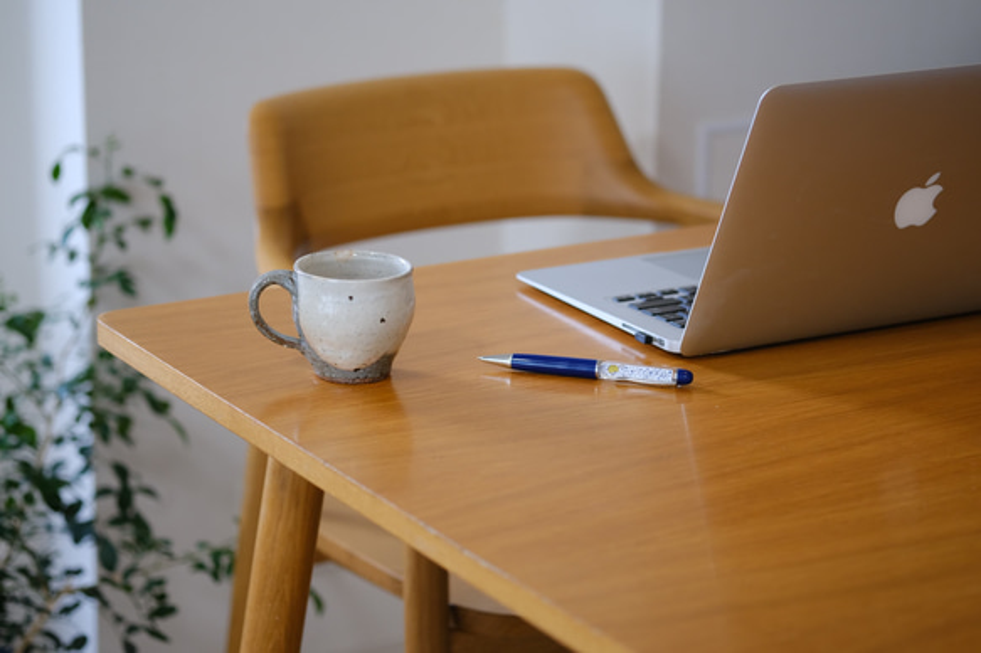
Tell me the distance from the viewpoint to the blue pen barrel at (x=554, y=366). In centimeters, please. 122.0 centimeters.
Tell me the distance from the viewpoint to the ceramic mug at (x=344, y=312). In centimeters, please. 118.9 centimeters.
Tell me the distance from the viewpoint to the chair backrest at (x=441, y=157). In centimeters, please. 196.8 centimeters.
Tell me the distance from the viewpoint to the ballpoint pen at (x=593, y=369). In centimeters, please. 121.3 centimeters.
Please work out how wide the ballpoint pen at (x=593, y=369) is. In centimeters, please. 1.2 centimeters.
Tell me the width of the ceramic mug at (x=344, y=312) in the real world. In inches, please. 3.4 inches.
